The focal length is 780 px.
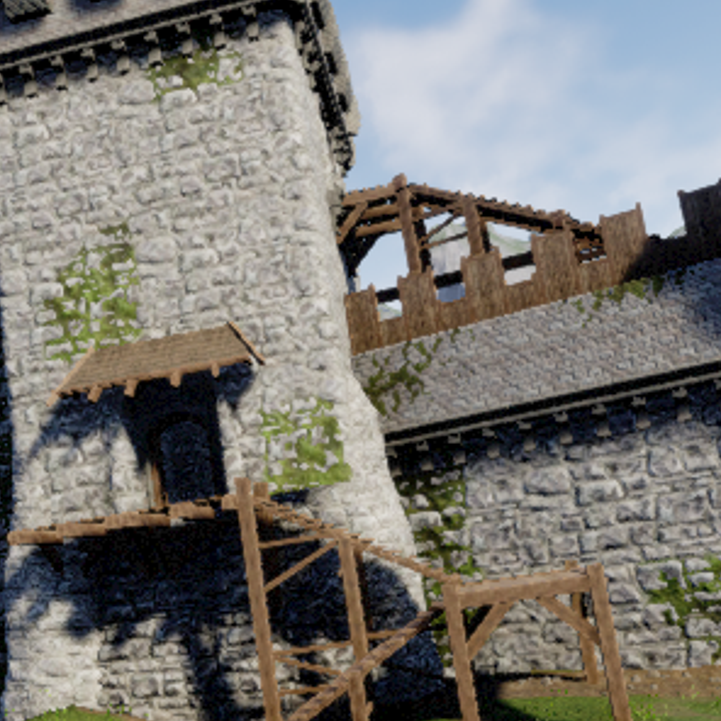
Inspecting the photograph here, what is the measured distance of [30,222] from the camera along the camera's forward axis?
77.9 ft

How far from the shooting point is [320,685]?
58.0 feet

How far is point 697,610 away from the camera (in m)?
19.2

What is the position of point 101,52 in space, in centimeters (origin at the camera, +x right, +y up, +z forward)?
(-780, 903, 2460)

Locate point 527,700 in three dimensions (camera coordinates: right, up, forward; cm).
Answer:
(397, -812, 1772)

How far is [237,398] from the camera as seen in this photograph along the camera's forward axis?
21550 mm

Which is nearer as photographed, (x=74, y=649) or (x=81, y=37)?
(x=74, y=649)

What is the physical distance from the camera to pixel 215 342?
852 inches

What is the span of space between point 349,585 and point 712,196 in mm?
13787

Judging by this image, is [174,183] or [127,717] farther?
[174,183]

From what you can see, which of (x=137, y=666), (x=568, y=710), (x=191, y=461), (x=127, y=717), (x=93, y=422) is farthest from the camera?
(x=191, y=461)

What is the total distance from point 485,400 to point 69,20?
16.7 m

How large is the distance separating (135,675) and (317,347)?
10.2m

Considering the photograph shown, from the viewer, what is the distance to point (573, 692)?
58.7 ft

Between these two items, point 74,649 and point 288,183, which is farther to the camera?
point 288,183

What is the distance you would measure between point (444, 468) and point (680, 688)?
8.37 meters

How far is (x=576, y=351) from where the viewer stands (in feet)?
69.6

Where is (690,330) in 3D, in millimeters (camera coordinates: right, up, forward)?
(8329, 650, 20185)

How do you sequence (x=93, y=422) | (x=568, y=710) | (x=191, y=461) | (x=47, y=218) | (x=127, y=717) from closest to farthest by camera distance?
(x=568, y=710)
(x=127, y=717)
(x=93, y=422)
(x=47, y=218)
(x=191, y=461)

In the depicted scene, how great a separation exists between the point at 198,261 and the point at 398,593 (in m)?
10.8

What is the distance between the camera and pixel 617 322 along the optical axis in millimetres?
20935

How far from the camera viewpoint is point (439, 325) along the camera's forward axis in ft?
77.1

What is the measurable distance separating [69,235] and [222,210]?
4711 millimetres
